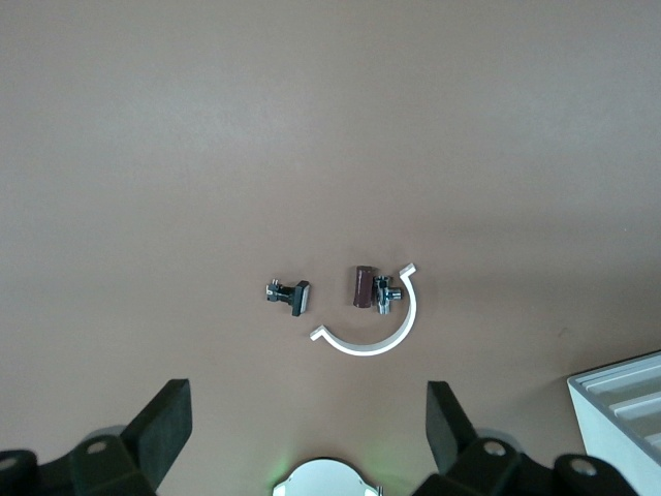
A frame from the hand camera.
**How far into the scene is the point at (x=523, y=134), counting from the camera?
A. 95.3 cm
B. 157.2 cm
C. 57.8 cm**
C

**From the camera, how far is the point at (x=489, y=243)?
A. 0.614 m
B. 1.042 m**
A

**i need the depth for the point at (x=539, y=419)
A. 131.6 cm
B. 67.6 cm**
B

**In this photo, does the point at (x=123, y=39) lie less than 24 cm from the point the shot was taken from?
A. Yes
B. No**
B

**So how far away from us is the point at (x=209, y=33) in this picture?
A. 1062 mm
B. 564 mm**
B

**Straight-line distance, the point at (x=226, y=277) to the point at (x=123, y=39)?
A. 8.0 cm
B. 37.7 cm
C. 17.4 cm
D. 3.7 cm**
B

